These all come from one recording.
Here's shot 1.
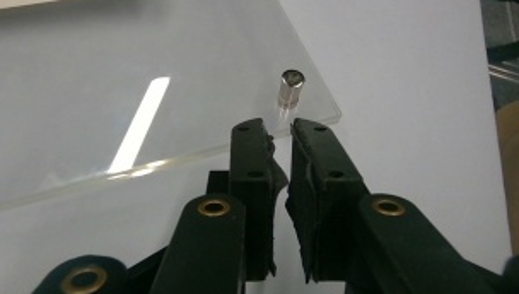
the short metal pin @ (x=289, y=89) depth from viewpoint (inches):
5.4
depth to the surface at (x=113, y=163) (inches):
5.1
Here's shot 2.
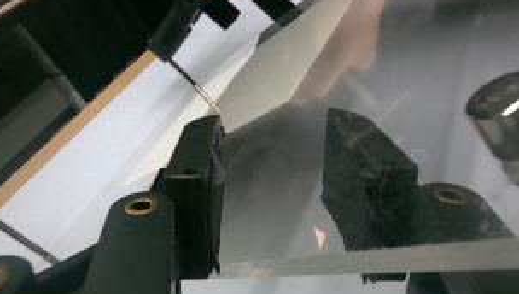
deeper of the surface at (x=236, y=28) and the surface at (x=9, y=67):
surface at (x=9, y=67)
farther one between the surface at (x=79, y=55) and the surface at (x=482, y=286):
surface at (x=79, y=55)
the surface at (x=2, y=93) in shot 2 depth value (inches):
63.8
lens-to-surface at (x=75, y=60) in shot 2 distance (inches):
81.6
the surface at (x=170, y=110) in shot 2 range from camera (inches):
15.8
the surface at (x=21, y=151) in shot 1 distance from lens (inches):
5.0
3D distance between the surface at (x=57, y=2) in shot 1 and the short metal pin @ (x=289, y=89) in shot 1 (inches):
4.6
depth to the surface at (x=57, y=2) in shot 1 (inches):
6.7
